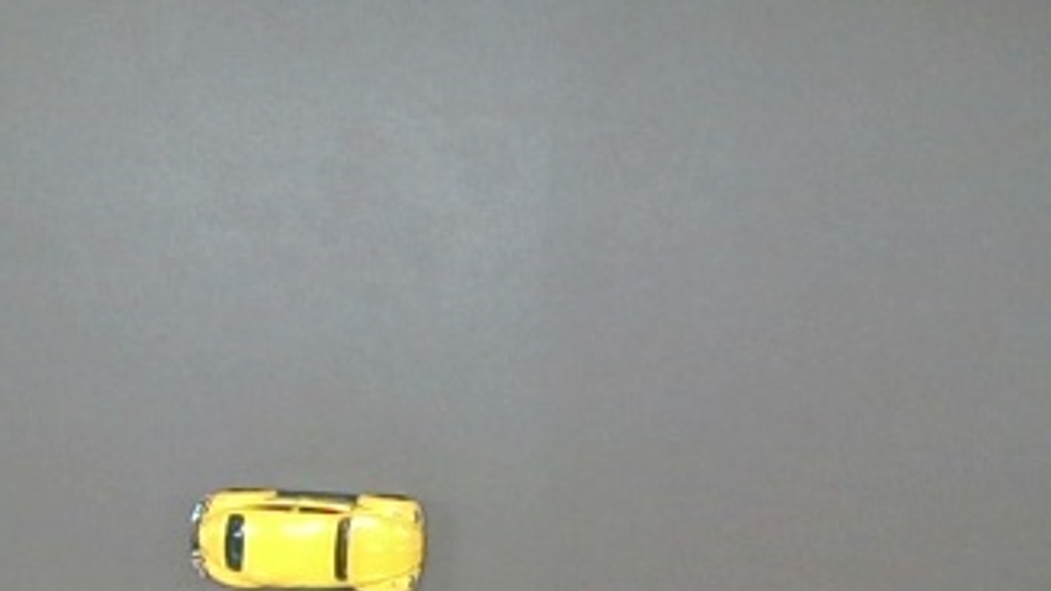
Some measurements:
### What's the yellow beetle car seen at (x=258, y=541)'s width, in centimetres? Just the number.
4.6

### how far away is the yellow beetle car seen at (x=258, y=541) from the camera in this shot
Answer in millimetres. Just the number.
576

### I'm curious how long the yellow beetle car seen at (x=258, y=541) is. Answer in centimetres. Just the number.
10.7

